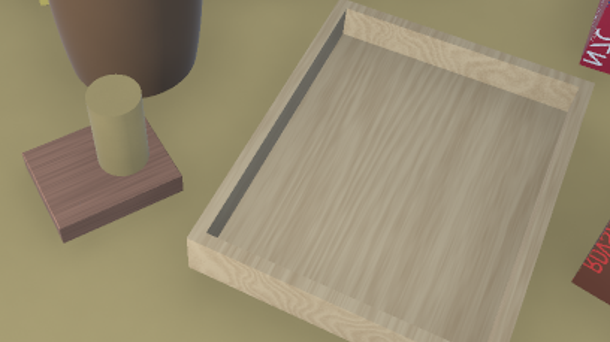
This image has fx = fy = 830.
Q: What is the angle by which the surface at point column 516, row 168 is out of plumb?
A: About 90 degrees
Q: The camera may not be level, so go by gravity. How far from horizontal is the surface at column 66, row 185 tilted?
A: About 0 degrees
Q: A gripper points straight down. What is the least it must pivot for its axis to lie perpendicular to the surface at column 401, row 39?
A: About 90 degrees
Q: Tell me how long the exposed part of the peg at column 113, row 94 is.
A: About 0.048 meters
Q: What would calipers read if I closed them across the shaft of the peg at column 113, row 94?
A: About 0.027 meters
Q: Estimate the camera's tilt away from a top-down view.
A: About 36 degrees
